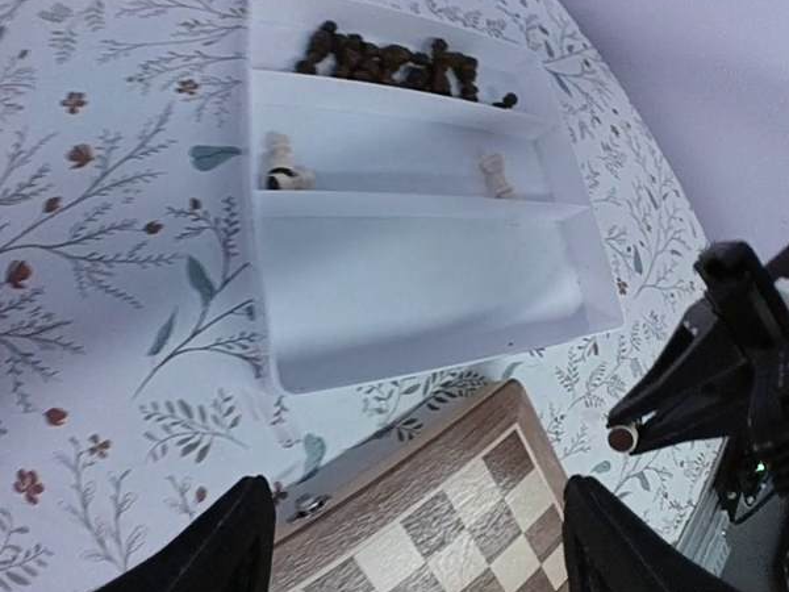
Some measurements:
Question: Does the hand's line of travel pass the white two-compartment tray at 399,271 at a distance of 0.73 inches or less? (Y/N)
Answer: N.

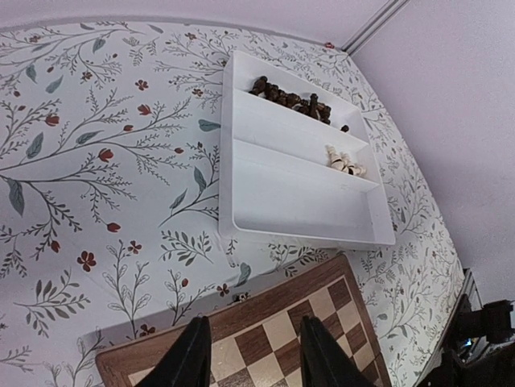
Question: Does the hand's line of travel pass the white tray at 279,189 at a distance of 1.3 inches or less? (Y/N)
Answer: N.

